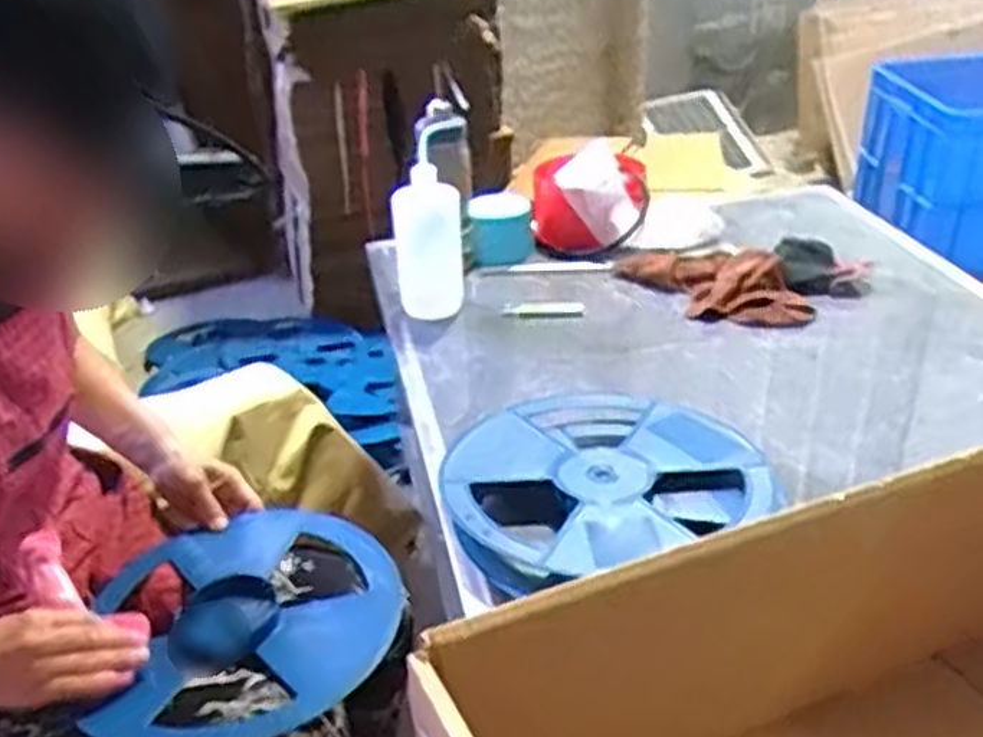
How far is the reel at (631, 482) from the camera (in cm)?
102.8
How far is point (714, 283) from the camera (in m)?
1.384
